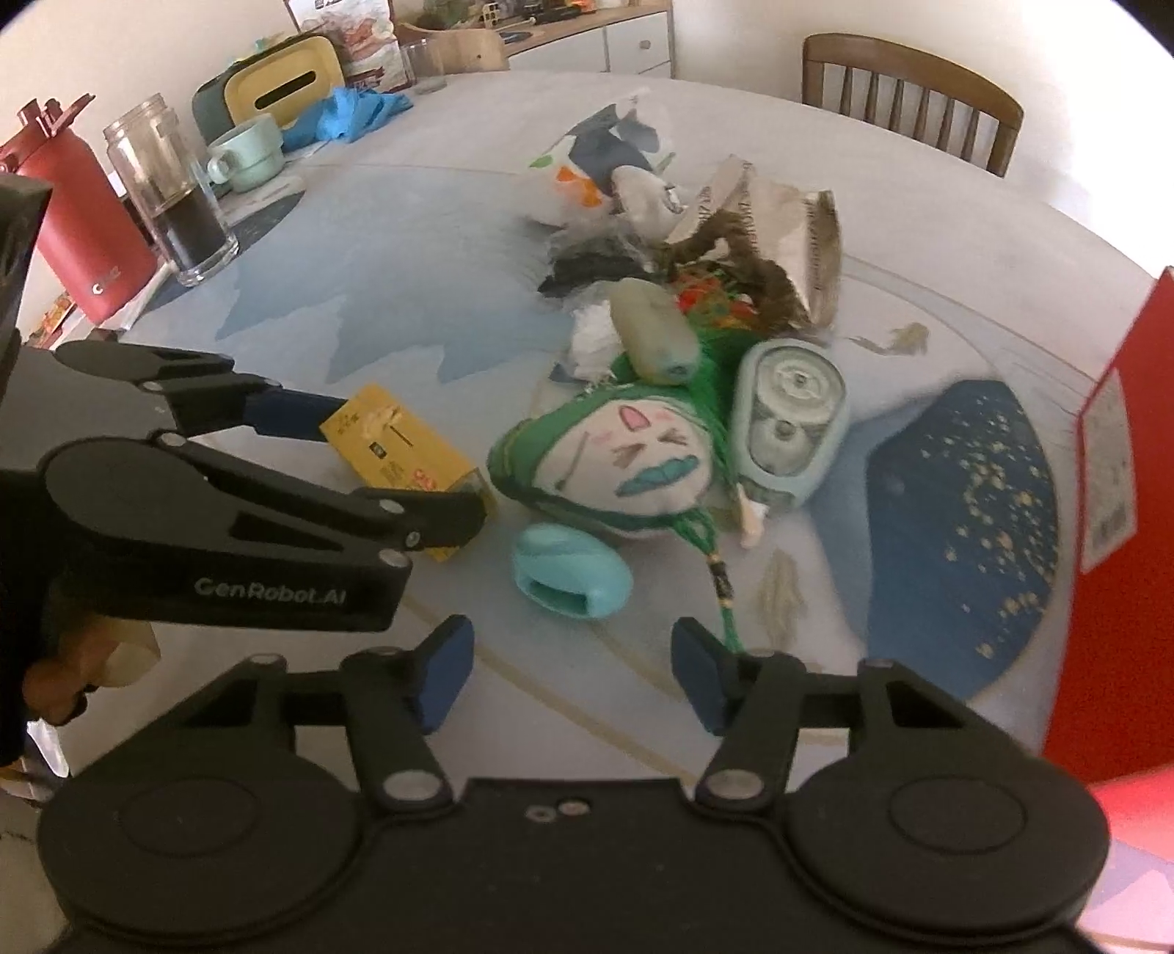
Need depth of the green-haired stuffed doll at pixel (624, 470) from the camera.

16 centimeters

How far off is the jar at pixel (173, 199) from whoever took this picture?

30 centimeters

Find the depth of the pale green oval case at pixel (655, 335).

19 centimeters

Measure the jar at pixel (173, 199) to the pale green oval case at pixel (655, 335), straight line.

41 centimeters

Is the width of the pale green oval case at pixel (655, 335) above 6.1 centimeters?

nope

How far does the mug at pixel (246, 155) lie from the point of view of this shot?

42 centimeters

